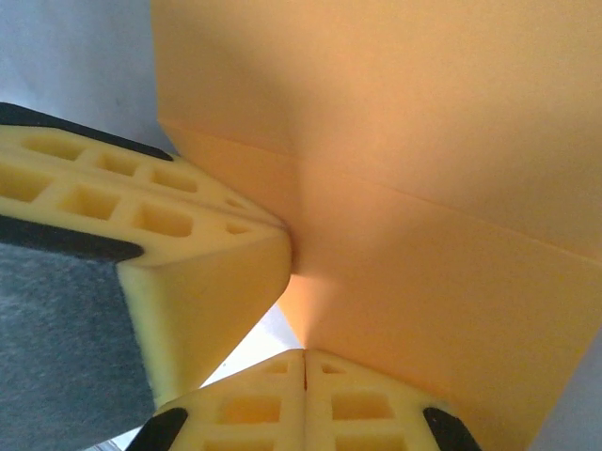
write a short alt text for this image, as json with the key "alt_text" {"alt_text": "yellow gripper fingers close to a creased orange sheet, seen from a wrist camera"}
How far is it from the paper located at 404,141 over to the point at 440,212? approximately 14 millimetres
What's the range from the camera to the point at 328,215? approximately 78 millimetres
I'd like the distance from the camera to the point at 440,212. approximately 65 millimetres
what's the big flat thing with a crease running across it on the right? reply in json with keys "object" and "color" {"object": "folded sheet of paper or thin card", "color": "orange"}
From the camera, how far is the paper located at 404,141? approximately 64 millimetres
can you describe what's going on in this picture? it's a close-up of a creased orange sheet that looks like paper or thin card, with yellow gripper fingers with cut-out slots around it. one yellow and black finger comes in from the left near the sheet, and two more meet at the bottom edge. the background is a plain greyish surface with a bright patch showing between the fingers.
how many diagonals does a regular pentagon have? a regular pentagon has five diagonals.
